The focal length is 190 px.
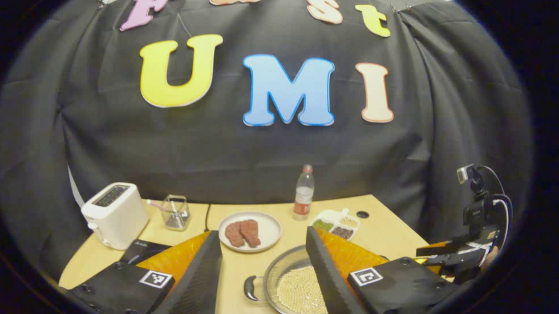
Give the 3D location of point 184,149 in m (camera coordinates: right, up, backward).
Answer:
(-0.371, 0.034, -0.646)

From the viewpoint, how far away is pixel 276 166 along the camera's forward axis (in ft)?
2.46

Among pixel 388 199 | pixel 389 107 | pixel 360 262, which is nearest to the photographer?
pixel 360 262

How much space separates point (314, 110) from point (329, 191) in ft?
1.39

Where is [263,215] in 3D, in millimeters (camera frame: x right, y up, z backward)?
(-54, -250, -649)

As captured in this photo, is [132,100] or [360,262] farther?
[132,100]

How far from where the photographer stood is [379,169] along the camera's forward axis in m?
0.85

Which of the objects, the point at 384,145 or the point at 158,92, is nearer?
the point at 158,92

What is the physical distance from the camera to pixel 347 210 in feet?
2.24

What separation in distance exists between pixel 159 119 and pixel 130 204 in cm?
37.9

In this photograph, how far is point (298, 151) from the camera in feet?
2.44

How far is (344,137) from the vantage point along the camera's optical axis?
0.76 meters

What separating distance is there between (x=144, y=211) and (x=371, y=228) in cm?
85.1

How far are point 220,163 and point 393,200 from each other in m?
0.99

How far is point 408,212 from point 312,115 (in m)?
0.82

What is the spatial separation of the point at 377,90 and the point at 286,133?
506mm

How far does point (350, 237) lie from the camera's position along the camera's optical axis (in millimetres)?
524

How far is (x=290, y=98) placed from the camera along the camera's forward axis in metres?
0.67

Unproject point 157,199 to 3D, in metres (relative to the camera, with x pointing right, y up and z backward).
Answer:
(-0.559, -0.231, -0.692)

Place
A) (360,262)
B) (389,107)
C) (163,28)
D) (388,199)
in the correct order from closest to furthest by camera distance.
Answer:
1. (360,262)
2. (163,28)
3. (389,107)
4. (388,199)

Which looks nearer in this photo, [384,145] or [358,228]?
[358,228]

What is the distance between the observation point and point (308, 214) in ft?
2.21

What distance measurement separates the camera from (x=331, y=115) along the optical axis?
0.72 m
